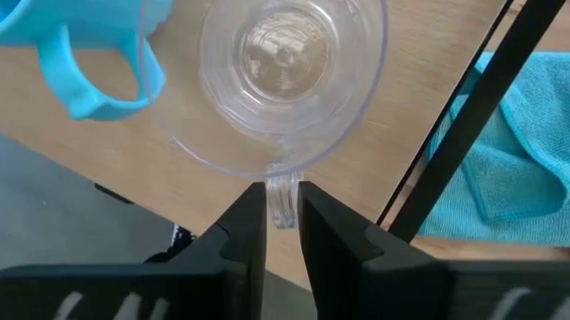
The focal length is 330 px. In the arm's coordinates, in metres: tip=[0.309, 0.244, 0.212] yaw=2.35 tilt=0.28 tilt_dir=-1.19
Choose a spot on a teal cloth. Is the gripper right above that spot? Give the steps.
Teal cloth: at (509, 159)
Where the gripper would land: (307, 144)
Error right in the picture ≈ 0.154 m
Error up in the picture ≈ -0.034 m
Picture right, in the arm's axes = (cos(yaw), sin(yaw)) = (cos(2.35), sin(2.35)) = (-0.703, 0.711)
Picture up, in the arm's axes = (-sin(yaw), cos(yaw)) = (-0.711, -0.703)
Move = error right × picture right + error up × picture up = 0.154 × (-0.703, 0.711) + (-0.034) × (-0.711, -0.703) = (-0.084, 0.133) m
New position = tip + move = (0.309, 0.244) + (-0.084, 0.133) = (0.225, 0.377) m
Distance to move = √((-0.084)² + 0.133²) = 0.157 m
Lined up (within 0.02 m)? 0.157 ≥ 0.02, so no
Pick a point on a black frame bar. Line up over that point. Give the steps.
Black frame bar: at (470, 130)
Where the gripper would land: (307, 144)
Error right in the picture ≈ 0.065 m
Error up in the picture ≈ 0.019 m
Picture right, in the arm's axes = (cos(yaw), sin(yaw)) = (cos(2.35), sin(2.35)) = (-0.703, 0.711)
Picture up, in the arm's axes = (-sin(yaw), cos(yaw)) = (-0.711, -0.703)
Move = error right × picture right + error up × picture up = 0.065 × (-0.703, 0.711) + 0.019 × (-0.711, -0.703) = (-0.059, 0.033) m
New position = tip + move = (0.309, 0.244) + (-0.059, 0.033) = (0.250, 0.277) m
Distance to move = √((-0.059)² + 0.033²) = 0.068 m
Lined up to begin with (within 0.02 m)? 0.068 ≥ 0.02, so no
